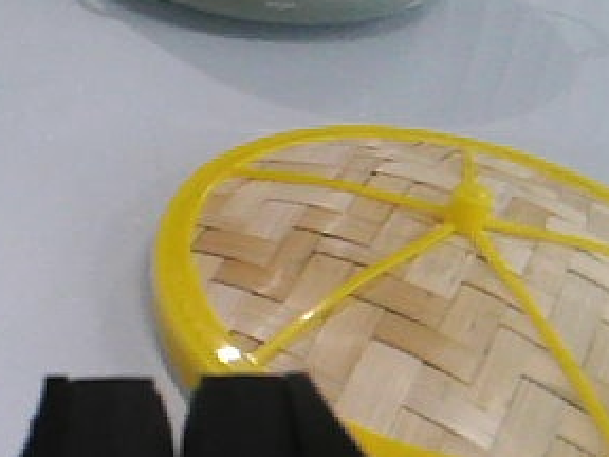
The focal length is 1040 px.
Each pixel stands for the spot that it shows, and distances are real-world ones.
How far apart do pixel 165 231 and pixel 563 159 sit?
0.746 ft

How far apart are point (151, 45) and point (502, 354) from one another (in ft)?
0.985

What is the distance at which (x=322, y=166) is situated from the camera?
0.428 m

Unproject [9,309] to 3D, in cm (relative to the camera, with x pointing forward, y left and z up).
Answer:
(36.8, 10.6, -3.0)

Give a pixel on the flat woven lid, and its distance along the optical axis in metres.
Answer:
(459, 326), 0.350 metres

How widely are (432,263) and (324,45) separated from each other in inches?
10.28

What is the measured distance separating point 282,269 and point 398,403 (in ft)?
0.218

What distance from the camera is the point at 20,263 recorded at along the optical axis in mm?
391

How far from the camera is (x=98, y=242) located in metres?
0.411

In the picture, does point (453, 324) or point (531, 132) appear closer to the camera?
point (453, 324)

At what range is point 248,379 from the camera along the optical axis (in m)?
0.114

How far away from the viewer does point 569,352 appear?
0.352 metres

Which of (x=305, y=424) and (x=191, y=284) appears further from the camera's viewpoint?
(x=191, y=284)

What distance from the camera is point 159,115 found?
50.3 centimetres

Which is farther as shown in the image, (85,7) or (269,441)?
(85,7)

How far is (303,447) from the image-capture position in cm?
10.0

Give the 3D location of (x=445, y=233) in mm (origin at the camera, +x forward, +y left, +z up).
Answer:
(380, -49, -2)

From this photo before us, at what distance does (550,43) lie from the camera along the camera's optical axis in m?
0.652
